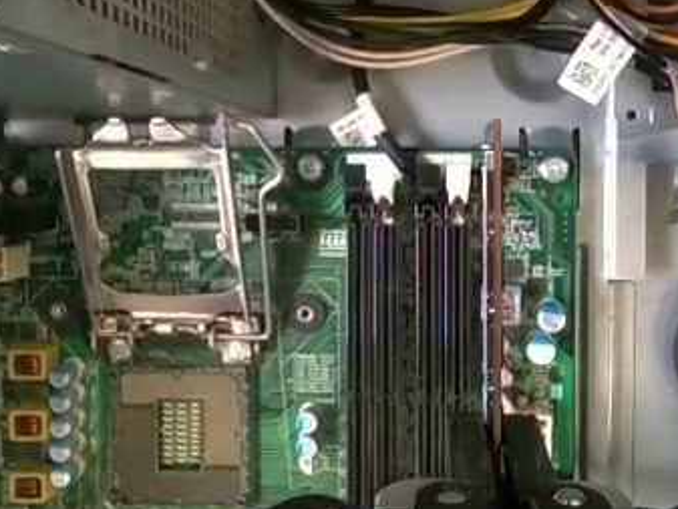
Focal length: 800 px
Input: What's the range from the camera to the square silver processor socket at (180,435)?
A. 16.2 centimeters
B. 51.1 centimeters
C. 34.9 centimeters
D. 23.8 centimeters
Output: D
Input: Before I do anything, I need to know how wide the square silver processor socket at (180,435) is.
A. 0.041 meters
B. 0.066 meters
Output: A
